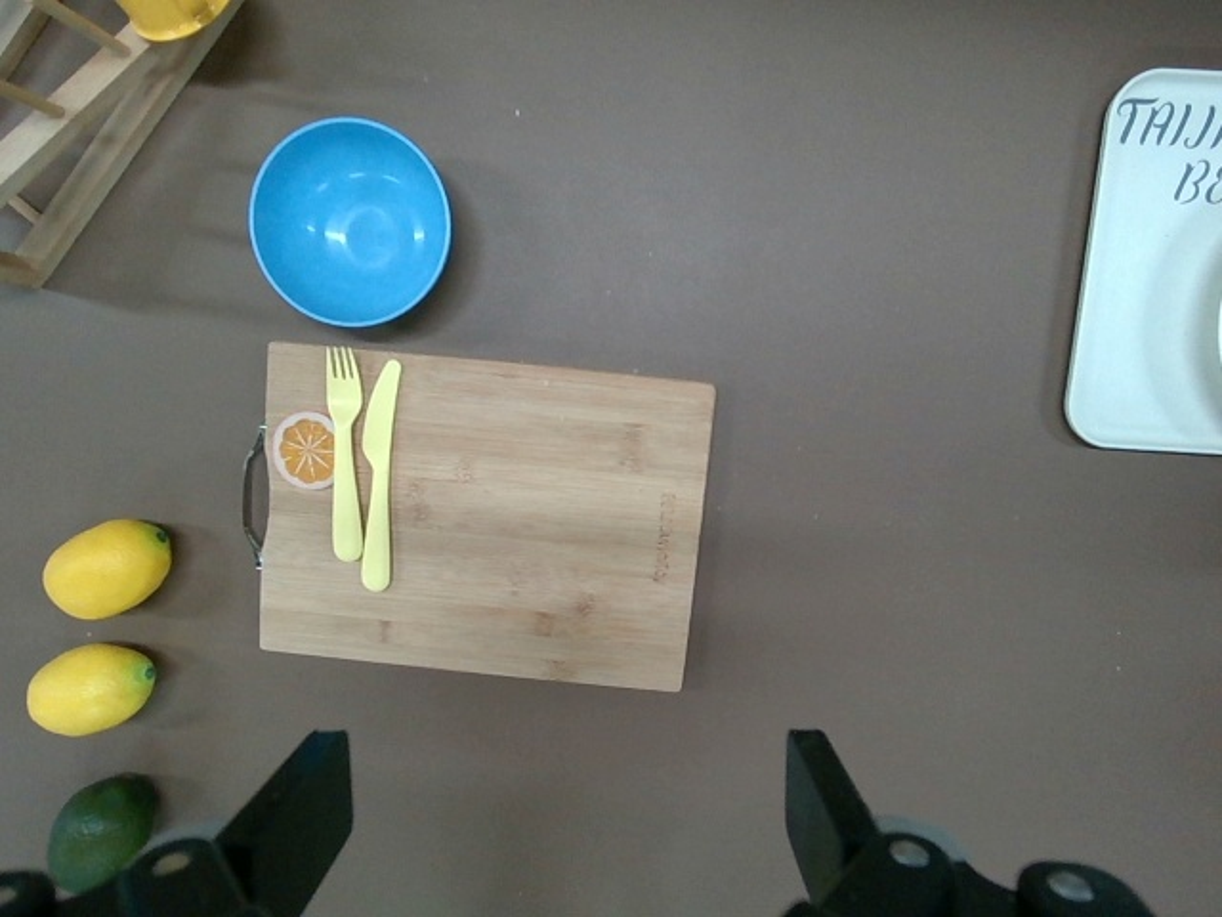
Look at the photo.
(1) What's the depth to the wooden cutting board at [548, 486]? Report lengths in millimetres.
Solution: approximately 550 mm
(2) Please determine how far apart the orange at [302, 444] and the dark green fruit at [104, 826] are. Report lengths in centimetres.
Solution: approximately 32.3 cm
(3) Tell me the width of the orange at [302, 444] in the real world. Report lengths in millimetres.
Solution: approximately 47 mm
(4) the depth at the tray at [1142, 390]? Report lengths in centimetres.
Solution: approximately 54.7 cm
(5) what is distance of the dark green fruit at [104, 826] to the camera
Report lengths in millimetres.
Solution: approximately 549 mm
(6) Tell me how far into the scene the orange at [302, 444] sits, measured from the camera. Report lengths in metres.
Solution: approximately 0.546 m
